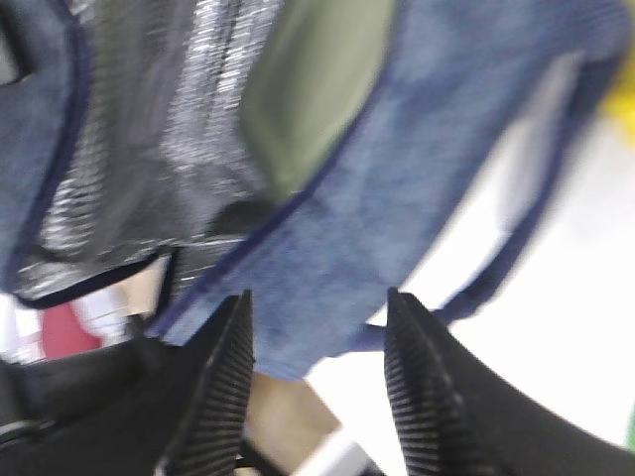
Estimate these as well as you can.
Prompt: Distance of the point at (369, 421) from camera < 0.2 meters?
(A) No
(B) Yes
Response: (A)

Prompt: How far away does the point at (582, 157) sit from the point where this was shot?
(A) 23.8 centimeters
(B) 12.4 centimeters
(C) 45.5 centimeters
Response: (A)

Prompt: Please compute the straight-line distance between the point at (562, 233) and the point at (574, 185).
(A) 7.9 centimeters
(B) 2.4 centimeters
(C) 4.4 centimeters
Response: (B)

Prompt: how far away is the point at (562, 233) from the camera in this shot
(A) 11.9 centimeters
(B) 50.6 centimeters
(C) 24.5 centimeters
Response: (C)

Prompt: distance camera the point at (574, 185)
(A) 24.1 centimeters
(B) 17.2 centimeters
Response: (A)

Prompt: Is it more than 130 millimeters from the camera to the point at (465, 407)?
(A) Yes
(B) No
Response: (B)

